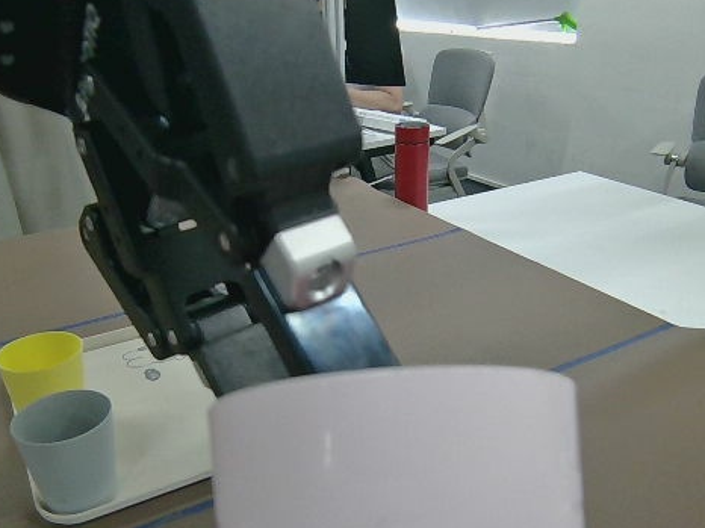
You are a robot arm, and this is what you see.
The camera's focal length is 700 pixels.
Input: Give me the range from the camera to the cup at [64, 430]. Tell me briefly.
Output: In this image, the depth of the cup at [64, 430] is roughly 59.4 centimetres.
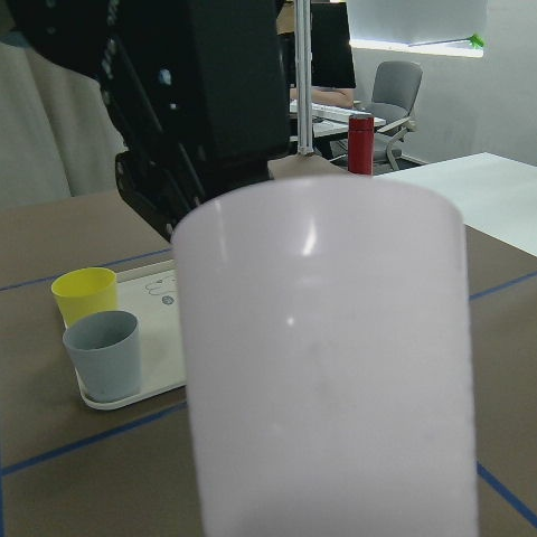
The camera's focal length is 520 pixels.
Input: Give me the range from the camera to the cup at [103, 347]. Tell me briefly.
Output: In this image, the depth of the cup at [103, 347] is roughly 59.4 centimetres.
